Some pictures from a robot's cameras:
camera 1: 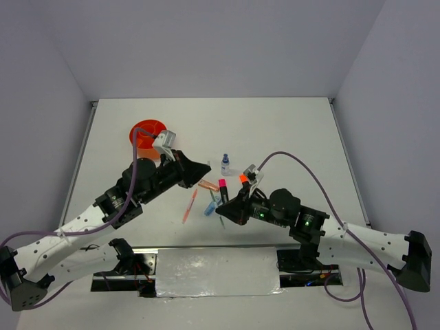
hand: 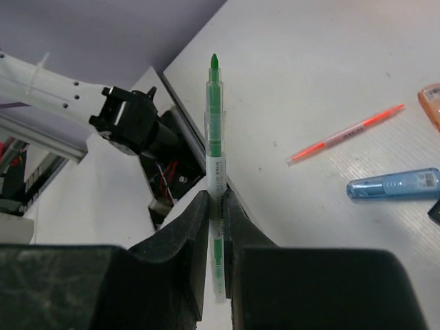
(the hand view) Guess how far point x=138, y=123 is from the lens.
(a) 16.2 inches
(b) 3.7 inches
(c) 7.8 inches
a
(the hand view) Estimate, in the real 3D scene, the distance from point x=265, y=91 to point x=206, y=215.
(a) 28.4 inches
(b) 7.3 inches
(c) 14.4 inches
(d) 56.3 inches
c
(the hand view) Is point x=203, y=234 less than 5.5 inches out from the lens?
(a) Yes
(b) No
a
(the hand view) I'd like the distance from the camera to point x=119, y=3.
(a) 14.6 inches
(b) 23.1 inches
b
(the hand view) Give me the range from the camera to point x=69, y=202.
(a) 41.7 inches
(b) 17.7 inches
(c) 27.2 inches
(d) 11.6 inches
c
